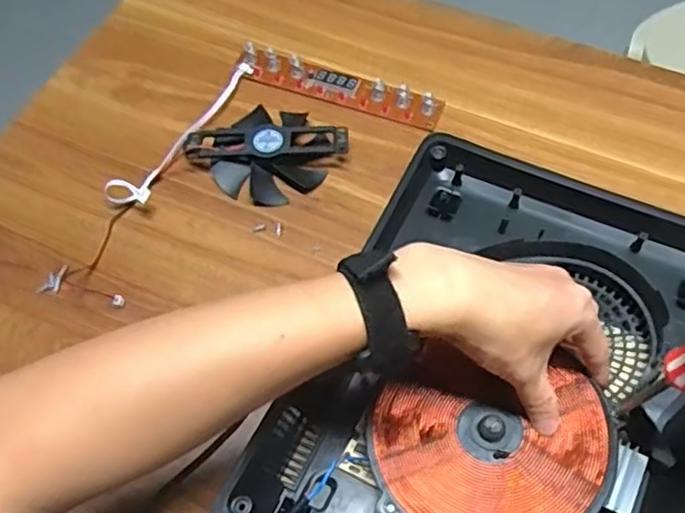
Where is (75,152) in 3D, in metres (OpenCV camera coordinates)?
(-0.241, -0.089, 0.616)

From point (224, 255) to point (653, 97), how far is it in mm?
432

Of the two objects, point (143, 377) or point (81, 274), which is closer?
point (143, 377)

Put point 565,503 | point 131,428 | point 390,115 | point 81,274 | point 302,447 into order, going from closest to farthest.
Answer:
1. point 131,428
2. point 565,503
3. point 302,447
4. point 81,274
5. point 390,115

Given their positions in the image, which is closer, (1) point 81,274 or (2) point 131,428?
(2) point 131,428

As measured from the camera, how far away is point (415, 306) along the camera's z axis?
314 mm

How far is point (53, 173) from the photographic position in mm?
605

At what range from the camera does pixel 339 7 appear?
2.337ft

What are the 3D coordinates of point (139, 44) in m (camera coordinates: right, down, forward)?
(-0.198, -0.203, 0.682)

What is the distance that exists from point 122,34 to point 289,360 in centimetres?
50.1

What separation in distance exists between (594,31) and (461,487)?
1.95 m

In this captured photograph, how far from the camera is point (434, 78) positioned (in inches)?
24.91

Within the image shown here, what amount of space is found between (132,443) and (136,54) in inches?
19.24

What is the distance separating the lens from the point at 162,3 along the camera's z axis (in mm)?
701

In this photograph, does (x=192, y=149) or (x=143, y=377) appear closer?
(x=143, y=377)

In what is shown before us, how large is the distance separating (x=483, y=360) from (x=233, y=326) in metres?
0.14

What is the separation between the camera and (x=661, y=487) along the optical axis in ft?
1.26

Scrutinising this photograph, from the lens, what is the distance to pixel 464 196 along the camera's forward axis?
0.53 m

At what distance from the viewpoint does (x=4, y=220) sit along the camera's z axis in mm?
579

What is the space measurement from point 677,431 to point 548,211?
0.20m

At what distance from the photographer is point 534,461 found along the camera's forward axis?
0.38 metres

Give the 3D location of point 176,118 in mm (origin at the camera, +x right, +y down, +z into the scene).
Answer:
(-158, -128, 652)

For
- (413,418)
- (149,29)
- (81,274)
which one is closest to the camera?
(413,418)
